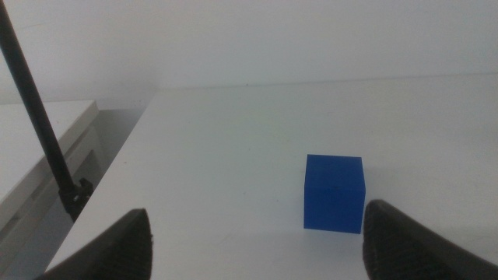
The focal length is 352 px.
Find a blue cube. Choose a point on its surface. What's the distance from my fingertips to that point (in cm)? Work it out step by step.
Where the fingertips would meet: pixel (260, 231), depth ≈ 11.9 cm
Blue cube: pixel (334, 193), depth ≈ 30.2 cm
Forward = object depth − fingertip depth = 30.2 − 11.9 = 18.3 cm
Right of the fingertips ≈ 7.0 cm
Down from the fingertips ≈ 1.5 cm
Total distance = √(forward² + right² + down²) = √(18.3² + 7.0² + 1.5²) = 19.7 cm
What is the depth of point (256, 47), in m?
0.60
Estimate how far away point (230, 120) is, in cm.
53.7
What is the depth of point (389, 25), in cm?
56.9
